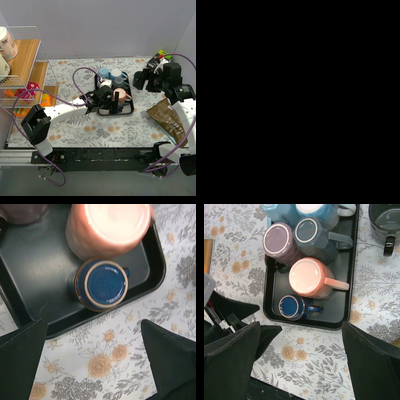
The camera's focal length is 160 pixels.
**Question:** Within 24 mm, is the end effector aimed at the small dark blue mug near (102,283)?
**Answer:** yes

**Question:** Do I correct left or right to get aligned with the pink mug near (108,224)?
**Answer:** right

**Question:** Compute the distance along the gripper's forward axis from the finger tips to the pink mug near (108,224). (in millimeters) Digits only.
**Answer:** 78

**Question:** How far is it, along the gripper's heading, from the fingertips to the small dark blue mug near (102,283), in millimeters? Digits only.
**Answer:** 45

